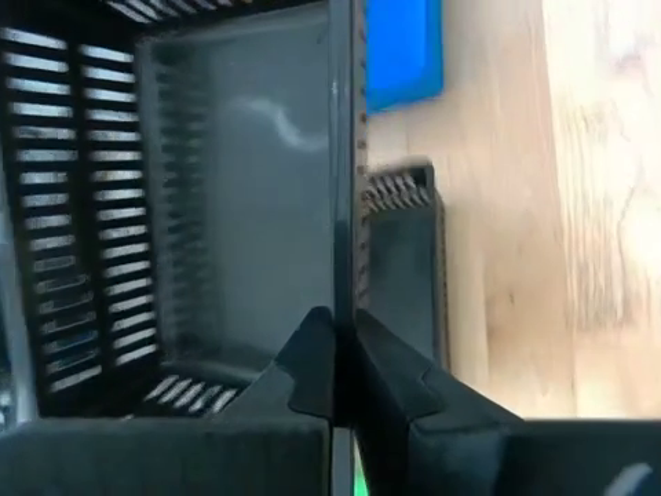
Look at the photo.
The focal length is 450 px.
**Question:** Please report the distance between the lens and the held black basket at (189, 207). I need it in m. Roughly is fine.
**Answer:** 0.19 m

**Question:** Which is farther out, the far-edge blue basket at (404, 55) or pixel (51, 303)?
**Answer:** the far-edge blue basket at (404, 55)

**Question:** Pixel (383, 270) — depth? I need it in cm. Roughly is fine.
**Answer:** 33 cm

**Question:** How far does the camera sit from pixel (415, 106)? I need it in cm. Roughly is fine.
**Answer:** 33 cm

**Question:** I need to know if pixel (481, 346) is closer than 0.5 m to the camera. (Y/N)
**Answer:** Y

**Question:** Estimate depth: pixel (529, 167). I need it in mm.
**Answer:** 280 mm

